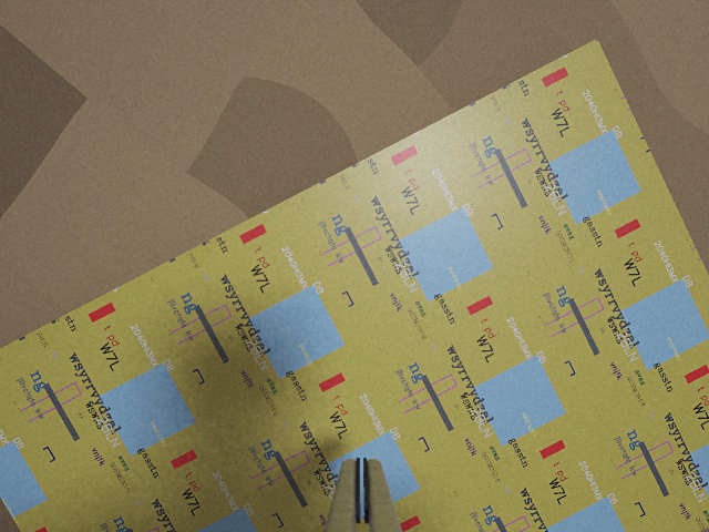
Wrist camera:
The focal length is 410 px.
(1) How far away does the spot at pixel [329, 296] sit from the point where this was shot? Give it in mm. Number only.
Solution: 138
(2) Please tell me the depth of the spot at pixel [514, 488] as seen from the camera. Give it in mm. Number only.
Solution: 143
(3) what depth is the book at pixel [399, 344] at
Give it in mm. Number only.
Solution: 140
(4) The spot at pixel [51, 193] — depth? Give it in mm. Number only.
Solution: 154
